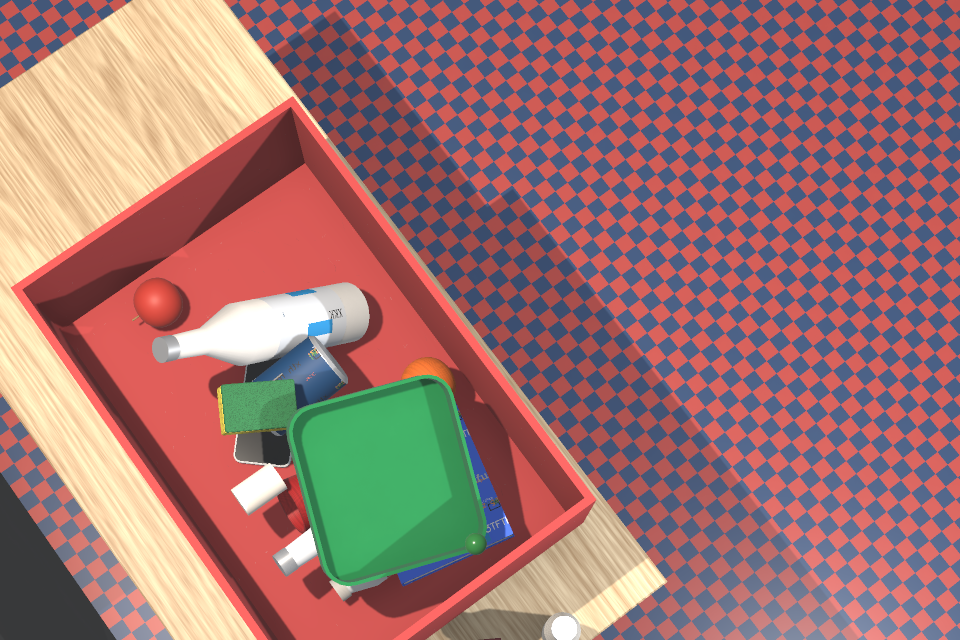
the sponge at (256, 406) z-depth	2.1 metres
depth at the tray at (385, 479)	2.2 metres
viewer distance to the ball at (475, 543)	2.1 metres
depth offset pixel (721, 368) relative to the bottle at (561, 627)	1.1 metres
